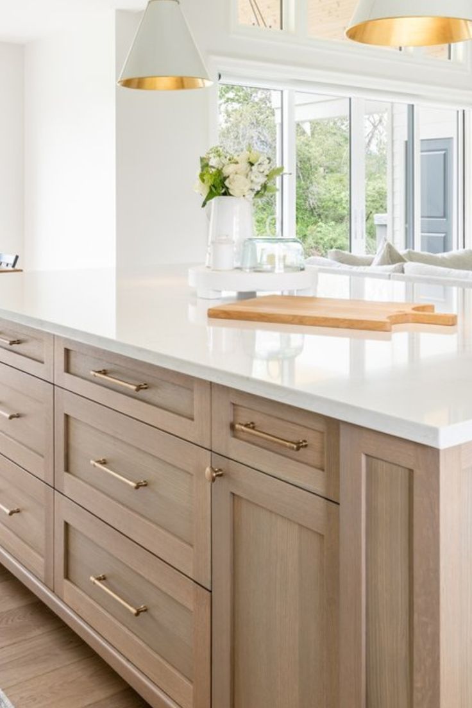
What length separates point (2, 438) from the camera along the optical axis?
264 centimetres

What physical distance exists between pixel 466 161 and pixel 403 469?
8.06m

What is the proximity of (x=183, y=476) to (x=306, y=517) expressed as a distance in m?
0.40

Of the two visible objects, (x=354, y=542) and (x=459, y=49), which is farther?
(x=459, y=49)

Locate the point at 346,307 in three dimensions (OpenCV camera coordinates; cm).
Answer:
(28, -12, 217)

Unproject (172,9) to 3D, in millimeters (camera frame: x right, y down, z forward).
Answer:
(-202, -1093, 2723)

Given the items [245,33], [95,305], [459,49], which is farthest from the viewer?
[459,49]

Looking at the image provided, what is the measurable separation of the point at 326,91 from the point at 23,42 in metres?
2.56

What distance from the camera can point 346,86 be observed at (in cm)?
734

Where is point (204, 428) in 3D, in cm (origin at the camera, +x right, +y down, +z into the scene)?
(-6, 14, 163)

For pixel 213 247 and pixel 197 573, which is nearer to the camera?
pixel 197 573

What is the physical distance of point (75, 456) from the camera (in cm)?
218

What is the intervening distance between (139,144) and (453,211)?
3.76 meters

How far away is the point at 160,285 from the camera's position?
10.0 ft

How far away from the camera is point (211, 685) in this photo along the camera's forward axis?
1658mm

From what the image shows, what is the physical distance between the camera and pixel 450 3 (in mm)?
1838

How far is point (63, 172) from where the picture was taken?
6.83m

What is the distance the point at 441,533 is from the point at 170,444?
72 cm

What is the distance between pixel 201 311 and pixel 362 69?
224 inches

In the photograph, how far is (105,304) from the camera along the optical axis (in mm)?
2496

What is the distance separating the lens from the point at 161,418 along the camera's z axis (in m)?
1.77

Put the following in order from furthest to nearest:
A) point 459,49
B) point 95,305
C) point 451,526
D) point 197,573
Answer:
point 459,49
point 95,305
point 197,573
point 451,526

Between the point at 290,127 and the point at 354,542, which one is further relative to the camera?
the point at 290,127
